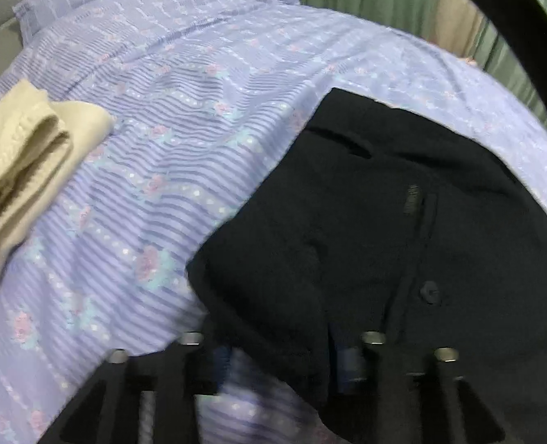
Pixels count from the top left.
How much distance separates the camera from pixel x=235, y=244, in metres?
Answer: 0.110
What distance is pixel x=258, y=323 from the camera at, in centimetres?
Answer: 9.5
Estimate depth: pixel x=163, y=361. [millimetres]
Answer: 67
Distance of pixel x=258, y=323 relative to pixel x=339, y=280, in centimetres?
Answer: 5.8
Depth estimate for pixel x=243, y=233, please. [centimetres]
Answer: 11.5
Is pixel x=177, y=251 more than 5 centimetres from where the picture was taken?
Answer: yes
